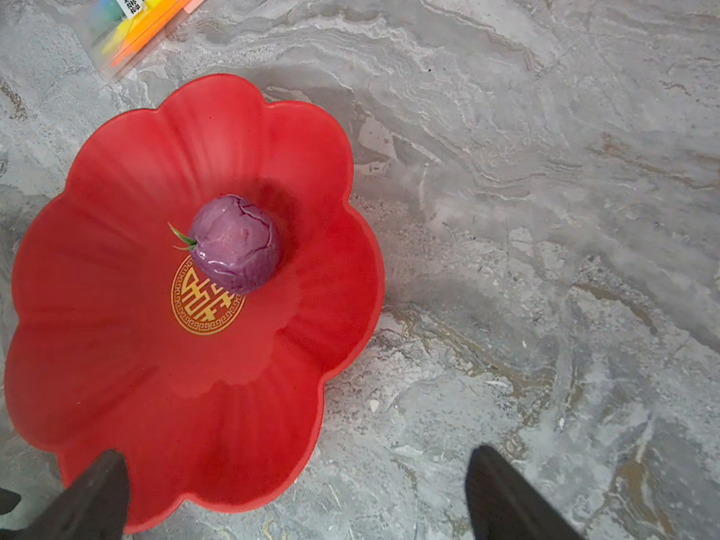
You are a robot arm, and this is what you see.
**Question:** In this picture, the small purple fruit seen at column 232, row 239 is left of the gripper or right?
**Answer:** Left.

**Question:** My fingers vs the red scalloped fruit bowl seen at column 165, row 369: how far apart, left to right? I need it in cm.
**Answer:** 9.4 cm left.

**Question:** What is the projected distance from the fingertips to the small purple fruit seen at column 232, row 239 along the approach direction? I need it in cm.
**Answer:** 15.5 cm.

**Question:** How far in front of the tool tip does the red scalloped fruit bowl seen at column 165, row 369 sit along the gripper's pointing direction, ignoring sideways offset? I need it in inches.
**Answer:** 6.2 in.

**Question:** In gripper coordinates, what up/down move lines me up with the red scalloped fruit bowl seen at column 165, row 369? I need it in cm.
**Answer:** 12.1 cm down.

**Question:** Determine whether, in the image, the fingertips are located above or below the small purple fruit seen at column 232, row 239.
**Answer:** Below.

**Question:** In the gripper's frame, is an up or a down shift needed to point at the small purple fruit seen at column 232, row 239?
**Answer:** Down.

